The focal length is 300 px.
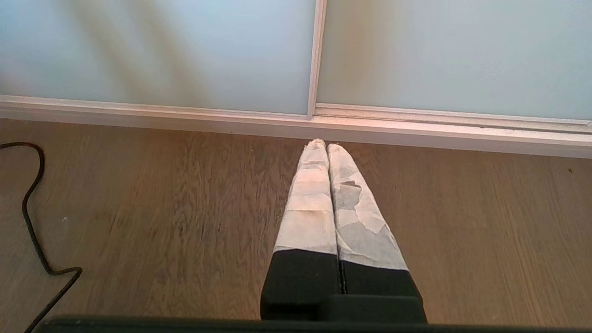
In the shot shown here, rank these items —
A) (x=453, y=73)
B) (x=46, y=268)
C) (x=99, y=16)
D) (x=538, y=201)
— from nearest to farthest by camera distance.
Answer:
(x=99, y=16) → (x=453, y=73) → (x=46, y=268) → (x=538, y=201)

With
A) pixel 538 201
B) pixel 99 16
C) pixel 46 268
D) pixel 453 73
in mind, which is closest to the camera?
pixel 99 16

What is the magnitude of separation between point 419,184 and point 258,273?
45.9cm

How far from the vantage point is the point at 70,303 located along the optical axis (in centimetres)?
63.9

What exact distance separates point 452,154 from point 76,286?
0.972 metres

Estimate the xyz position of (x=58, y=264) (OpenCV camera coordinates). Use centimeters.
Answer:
(-54.5, 22.3, 67.1)

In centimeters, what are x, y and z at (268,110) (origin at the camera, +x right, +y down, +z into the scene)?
(-7.5, -14.1, 75.1)

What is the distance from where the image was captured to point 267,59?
23.64 inches

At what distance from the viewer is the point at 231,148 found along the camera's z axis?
808 mm

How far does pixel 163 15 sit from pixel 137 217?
465mm

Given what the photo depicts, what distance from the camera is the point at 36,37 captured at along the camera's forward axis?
0.594 meters

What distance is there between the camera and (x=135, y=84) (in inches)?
27.48

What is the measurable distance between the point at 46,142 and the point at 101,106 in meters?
0.194

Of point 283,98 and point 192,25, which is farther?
point 283,98

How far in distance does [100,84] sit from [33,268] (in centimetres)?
44.7

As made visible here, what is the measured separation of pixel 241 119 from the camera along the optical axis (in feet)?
2.558

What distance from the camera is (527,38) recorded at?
524 millimetres

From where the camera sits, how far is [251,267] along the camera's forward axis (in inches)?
26.72

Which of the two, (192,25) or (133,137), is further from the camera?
(133,137)

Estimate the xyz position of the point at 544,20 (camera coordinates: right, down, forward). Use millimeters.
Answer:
(410, -244, 493)

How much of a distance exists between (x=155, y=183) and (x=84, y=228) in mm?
188

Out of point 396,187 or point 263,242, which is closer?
point 263,242

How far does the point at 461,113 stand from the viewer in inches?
27.75
